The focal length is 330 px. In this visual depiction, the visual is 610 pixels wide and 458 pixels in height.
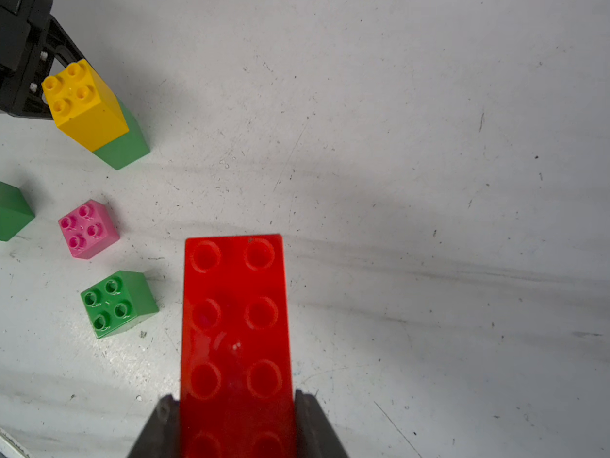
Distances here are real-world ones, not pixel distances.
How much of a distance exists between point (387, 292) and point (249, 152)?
0.467 feet

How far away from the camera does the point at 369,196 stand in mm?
259

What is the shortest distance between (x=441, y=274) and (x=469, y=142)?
0.311 feet

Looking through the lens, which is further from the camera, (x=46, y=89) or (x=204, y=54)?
(x=204, y=54)

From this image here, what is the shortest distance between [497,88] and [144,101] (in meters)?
0.28

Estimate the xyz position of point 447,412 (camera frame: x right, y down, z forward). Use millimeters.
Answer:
(91, 113, 240)

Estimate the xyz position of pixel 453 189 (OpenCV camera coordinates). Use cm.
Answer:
(10.4, -2.7, 26.5)

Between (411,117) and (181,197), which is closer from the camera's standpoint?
(181,197)

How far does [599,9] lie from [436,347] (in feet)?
0.88

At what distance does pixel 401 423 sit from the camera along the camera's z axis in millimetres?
236

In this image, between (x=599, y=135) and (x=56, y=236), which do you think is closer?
(x=56, y=236)

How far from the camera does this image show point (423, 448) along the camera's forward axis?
0.23 m

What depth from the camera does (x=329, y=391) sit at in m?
0.23

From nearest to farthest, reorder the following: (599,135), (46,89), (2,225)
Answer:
(46,89) → (2,225) → (599,135)

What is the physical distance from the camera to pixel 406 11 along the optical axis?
11.29 inches

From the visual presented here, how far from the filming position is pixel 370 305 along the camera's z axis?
0.25 metres

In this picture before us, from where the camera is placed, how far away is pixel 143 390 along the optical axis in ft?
0.73

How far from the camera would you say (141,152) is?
0.24 metres

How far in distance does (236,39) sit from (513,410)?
0.33 metres

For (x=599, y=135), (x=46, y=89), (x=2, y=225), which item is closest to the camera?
(x=46, y=89)

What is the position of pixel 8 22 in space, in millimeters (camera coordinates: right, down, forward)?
(-169, -111, 156)

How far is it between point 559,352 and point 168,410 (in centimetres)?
26.4

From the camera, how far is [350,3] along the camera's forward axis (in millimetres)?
285
